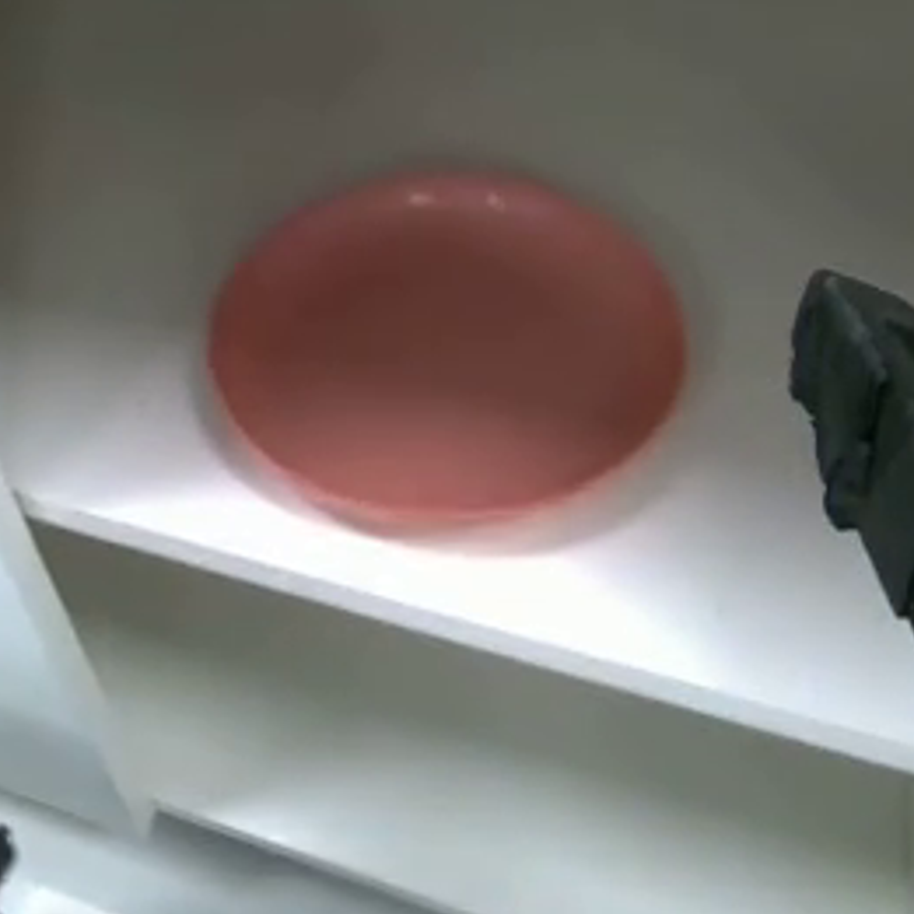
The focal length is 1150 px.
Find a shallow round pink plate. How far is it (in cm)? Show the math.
Location: (449, 337)
Edges: (211, 363), (683, 337)
Size in the image = √((683 − 211)² + (363 − 337)²) = 473 px
True size ≈ 15.6 cm
Depth = focal length × true size / size in the image = 1150 × 15.6 / 473 = 37.9 cm
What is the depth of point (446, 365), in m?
0.392
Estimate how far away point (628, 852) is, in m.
0.544
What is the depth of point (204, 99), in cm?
49.4
